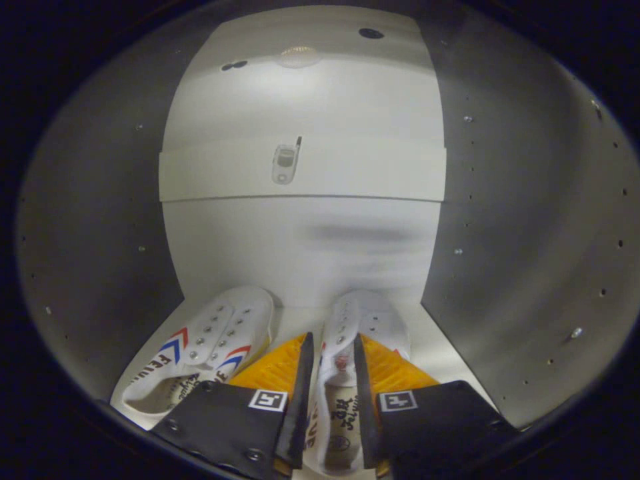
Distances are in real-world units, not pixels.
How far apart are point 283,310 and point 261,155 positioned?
8.36 inches

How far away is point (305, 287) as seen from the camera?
0.26 metres

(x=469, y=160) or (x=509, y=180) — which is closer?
(x=509, y=180)

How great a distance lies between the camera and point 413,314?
0.25m

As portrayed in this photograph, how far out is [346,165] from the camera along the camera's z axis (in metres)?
0.22

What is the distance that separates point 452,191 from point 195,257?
31.6 cm

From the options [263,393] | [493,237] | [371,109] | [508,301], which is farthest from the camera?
[371,109]

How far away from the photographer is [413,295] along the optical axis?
26.6 centimetres

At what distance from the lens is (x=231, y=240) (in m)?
0.24

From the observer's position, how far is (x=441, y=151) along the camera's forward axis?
0.676ft

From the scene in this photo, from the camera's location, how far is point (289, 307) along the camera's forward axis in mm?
269

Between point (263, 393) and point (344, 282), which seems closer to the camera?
point (263, 393)

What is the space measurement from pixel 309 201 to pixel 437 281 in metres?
0.18

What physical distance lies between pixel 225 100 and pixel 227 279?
0.840 ft

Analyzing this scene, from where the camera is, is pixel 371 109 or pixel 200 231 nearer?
pixel 371 109

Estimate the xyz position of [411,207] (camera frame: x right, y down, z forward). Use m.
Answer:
(0.102, -0.044, 0.230)

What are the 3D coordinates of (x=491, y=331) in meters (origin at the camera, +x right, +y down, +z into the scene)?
(0.141, 0.087, 0.125)

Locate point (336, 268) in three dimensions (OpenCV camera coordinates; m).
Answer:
(0.019, 0.038, 0.254)

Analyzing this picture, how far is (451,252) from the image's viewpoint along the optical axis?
0.20 meters

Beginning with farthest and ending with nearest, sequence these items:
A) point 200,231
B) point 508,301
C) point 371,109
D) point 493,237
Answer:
1. point 200,231
2. point 371,109
3. point 493,237
4. point 508,301

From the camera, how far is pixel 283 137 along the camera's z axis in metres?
0.21

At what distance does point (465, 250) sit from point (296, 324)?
0.678 ft

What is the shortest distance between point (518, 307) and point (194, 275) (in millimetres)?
347
